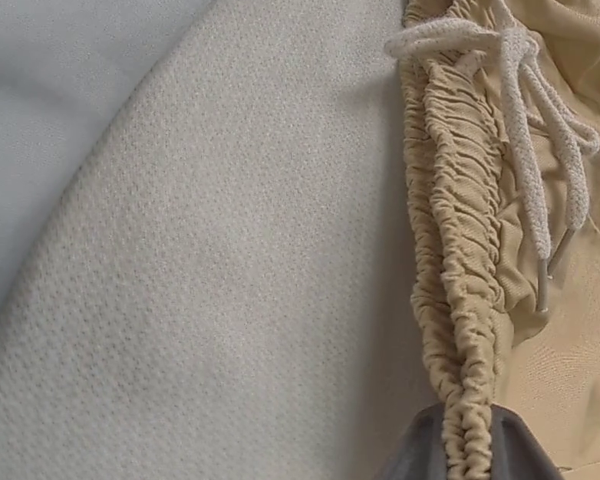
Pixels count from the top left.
Out of pixel (561,53) and pixel (305,341), closest to the camera is pixel (305,341).
For pixel (212,402) versus pixel (410,151), closer to the camera is pixel (212,402).
In this image, the depth of pixel (96,189) is roughly 8.3 cm.
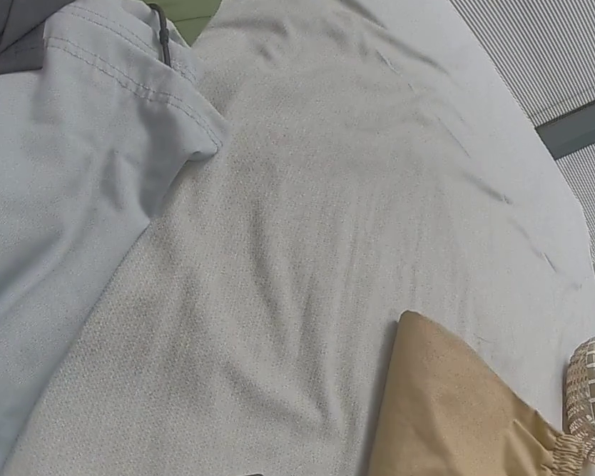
Out of pixel (392,252) and pixel (265,439), closest to the camera is pixel (265,439).
For pixel (432,60) versus pixel (347,277), closer to the camera is pixel (347,277).
In this image, the depth of pixel (303,284) is roughly 27.3 cm.
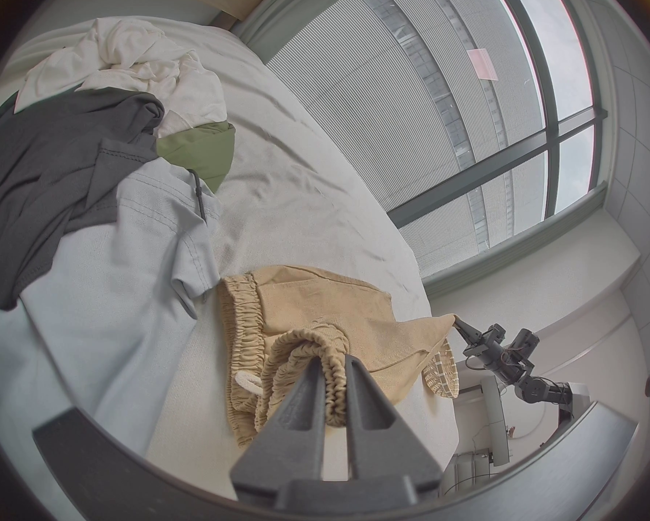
Out of pixel (487,175) and pixel (329,182), closest to the camera is pixel (329,182).
For pixel (309,206) versus pixel (375,287), closer to the camera is pixel (309,206).
In this image, the depth of pixel (300,159) is roughly 43.5 cm.
